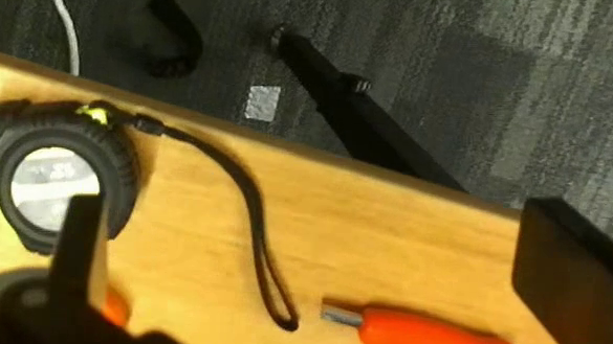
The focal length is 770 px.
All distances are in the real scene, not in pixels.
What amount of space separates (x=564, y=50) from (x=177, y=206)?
1199 millimetres

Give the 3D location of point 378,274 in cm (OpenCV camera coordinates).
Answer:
(3.3, 4.8, 37.9)

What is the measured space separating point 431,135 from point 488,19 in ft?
0.732

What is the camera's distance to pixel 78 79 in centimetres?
33.6

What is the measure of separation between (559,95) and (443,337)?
1147 mm

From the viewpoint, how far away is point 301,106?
135.6cm

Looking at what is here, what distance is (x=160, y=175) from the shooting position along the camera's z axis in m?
0.344

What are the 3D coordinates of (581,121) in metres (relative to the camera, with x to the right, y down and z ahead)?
(0.479, -0.093, 1.476)

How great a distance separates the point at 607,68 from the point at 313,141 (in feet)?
1.719

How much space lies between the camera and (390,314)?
1.254 feet

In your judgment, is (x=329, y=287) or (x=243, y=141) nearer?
(x=243, y=141)

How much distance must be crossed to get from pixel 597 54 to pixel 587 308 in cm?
137.9

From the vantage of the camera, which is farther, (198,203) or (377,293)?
(377,293)

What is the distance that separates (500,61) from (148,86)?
61.3 cm

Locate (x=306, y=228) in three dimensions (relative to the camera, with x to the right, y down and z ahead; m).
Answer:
(-0.001, 0.026, 0.366)

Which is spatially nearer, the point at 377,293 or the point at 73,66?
the point at 377,293

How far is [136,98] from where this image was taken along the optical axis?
34.0 cm

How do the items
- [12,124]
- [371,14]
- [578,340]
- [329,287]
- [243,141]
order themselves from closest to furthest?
1. [578,340]
2. [12,124]
3. [243,141]
4. [329,287]
5. [371,14]

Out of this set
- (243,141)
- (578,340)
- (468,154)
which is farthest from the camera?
(468,154)

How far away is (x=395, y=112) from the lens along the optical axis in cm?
140.1

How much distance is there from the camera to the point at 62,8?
119.9cm

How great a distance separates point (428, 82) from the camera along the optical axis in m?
1.393

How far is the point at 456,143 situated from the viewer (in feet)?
4.749
